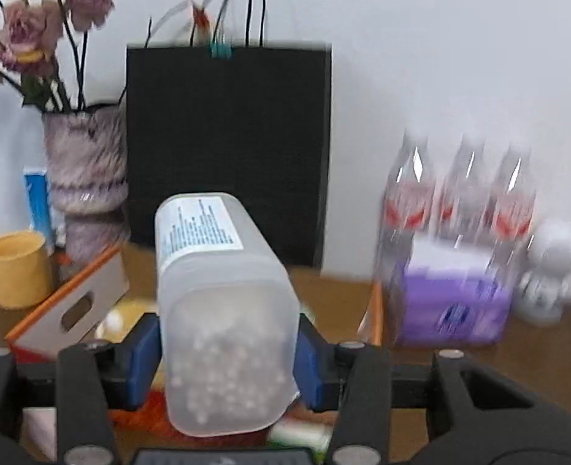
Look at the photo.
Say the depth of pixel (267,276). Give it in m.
~0.125 m
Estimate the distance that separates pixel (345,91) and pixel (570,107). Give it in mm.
~331 mm
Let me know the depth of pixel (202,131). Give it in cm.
~53.4 cm
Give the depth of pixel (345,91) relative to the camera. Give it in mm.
~601 mm
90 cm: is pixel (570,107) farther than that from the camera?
no
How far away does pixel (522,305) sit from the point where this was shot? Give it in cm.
~59.5 cm
